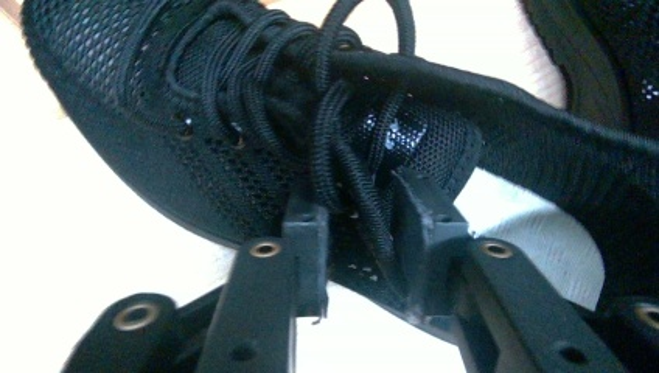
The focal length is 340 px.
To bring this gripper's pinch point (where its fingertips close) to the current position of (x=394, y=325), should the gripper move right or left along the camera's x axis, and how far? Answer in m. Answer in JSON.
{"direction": "right", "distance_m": 0.022}

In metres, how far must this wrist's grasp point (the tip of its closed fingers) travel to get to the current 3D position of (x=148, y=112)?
0.086

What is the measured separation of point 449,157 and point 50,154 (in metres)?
0.192

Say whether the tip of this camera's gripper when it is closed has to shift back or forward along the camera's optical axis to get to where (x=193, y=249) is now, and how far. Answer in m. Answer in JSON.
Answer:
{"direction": "forward", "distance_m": 0.054}

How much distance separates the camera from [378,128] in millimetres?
102

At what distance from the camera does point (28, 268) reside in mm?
156

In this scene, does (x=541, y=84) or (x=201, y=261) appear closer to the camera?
(x=201, y=261)

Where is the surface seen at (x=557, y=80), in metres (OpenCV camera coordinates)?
(0.152, -0.070, 0.221)

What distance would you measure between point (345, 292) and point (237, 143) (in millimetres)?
95

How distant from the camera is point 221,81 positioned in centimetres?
11.6

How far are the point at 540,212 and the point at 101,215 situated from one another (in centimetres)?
23.7

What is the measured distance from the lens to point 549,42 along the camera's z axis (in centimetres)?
21.6

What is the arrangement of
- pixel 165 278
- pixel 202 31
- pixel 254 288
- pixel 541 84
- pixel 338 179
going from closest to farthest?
1. pixel 254 288
2. pixel 338 179
3. pixel 202 31
4. pixel 165 278
5. pixel 541 84

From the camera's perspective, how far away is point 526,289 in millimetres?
61

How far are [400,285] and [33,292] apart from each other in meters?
0.168

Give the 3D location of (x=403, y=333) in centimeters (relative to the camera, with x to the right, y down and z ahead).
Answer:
(3.7, 7.3, 16.7)

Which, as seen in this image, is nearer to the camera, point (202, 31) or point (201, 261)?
point (202, 31)

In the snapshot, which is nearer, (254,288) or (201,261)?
(254,288)

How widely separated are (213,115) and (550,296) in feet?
0.344

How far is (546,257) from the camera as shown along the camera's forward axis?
0.613 feet

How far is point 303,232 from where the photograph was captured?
8.2 cm

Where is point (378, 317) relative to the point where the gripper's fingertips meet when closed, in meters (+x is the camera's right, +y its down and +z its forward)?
(0.014, 0.059, 0.055)

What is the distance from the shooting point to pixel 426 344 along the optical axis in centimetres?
16.6

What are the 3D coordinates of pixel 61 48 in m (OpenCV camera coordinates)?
(-0.099, -0.051, 0.124)

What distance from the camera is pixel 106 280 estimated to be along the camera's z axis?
0.158 metres

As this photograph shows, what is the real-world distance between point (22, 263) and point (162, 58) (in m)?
0.121

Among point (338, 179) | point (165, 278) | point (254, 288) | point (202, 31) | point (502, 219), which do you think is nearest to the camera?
point (254, 288)
